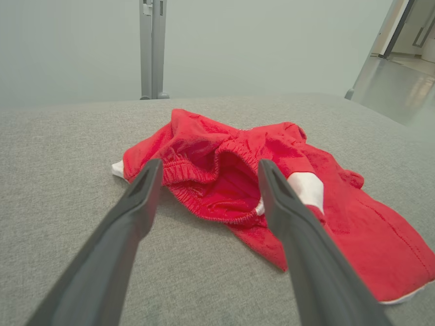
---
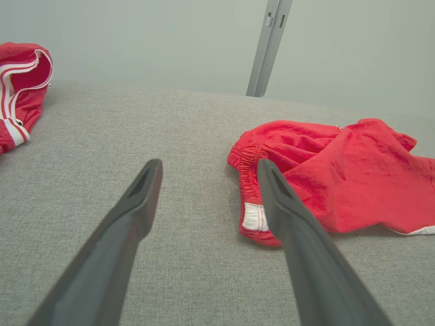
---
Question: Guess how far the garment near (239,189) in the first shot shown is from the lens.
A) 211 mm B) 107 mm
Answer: A)

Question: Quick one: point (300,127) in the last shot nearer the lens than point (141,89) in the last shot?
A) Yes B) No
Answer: A)

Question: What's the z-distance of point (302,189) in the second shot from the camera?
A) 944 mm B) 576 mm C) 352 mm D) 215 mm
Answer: D)

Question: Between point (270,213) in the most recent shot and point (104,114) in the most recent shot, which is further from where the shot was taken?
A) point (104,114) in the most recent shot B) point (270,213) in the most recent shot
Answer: A)

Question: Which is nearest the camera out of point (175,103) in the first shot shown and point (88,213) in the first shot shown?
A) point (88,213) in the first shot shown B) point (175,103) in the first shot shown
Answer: A)

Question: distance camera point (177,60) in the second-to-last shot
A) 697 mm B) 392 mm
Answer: A)

